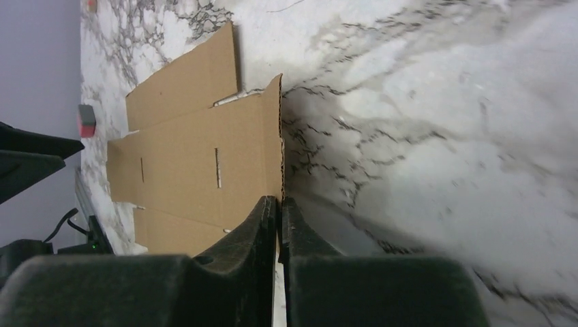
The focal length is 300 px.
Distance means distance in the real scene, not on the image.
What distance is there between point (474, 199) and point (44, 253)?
0.613 m

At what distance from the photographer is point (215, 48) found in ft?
0.691

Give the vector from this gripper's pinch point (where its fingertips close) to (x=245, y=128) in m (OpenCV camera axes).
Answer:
(-0.024, -0.043, 0.042)

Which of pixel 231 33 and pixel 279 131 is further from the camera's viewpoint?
pixel 231 33

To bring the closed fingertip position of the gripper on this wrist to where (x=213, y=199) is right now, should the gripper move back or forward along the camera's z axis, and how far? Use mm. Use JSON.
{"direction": "forward", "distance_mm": 78}

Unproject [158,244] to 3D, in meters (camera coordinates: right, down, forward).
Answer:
(-0.145, 0.086, 0.322)

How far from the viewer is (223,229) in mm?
221

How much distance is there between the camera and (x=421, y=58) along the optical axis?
0.110m

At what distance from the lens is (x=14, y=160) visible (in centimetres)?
29.4

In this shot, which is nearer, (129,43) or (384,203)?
(384,203)

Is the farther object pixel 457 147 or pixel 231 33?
pixel 231 33

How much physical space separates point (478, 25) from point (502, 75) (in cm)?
1.9

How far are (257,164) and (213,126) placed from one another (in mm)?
59

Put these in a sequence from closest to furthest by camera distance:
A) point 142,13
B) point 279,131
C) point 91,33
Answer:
1. point 279,131
2. point 142,13
3. point 91,33

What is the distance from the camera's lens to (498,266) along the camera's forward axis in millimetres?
96

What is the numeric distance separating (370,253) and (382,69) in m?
0.079

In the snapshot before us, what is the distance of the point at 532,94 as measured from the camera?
8.7 cm

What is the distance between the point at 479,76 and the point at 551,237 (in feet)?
0.176

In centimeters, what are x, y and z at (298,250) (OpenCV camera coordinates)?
(0.2, 2.3, 8.0)

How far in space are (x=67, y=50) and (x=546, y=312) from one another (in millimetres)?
802

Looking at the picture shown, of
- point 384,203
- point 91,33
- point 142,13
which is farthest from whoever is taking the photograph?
point 91,33

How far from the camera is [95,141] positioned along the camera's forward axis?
0.534 metres

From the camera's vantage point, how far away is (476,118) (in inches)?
3.87

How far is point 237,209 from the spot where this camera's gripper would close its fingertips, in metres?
0.064

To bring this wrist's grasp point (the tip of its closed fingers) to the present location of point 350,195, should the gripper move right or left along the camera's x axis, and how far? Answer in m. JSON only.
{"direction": "right", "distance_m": 0.033}

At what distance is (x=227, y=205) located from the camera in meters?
0.213

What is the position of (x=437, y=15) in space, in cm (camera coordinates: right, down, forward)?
(5.2, -5.4, 10.5)
